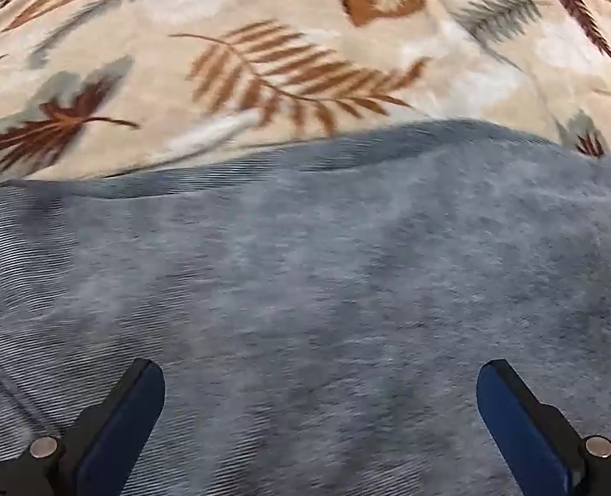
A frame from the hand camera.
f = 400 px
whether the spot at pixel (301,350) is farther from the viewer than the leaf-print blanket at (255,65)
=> Nope
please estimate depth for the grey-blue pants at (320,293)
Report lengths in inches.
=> Depth: 6 inches.
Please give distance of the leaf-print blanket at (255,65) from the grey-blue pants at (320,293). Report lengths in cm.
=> Straight line: 18 centimetres.
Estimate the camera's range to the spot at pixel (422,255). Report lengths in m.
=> I'd say 0.16 metres.
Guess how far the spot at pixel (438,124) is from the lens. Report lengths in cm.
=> That's 19 centimetres.
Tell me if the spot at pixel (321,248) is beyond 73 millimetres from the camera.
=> Yep
